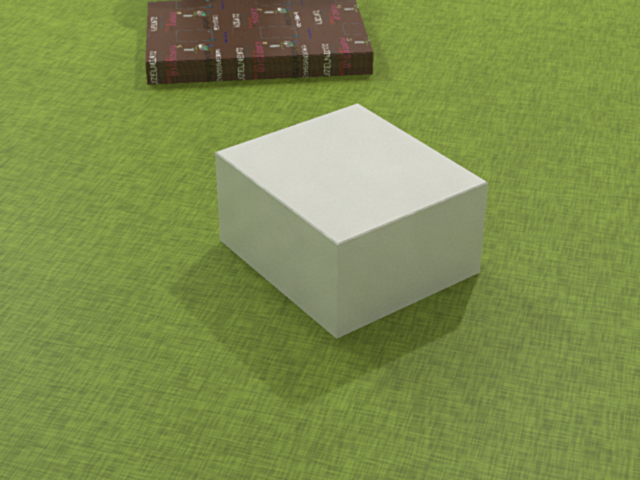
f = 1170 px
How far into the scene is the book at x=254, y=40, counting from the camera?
The camera is separated from the book at x=254, y=40 by 97.2 centimetres.

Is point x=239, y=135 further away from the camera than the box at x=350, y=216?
yes

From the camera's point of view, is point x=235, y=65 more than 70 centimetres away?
yes

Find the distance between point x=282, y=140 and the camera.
Point x=282, y=140 is at a depth of 73.3 centimetres.

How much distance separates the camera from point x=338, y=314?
Looking through the camera, point x=338, y=314 is about 66.4 centimetres away.

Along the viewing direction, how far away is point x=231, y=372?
Point x=231, y=372 sits 65.0 centimetres from the camera.

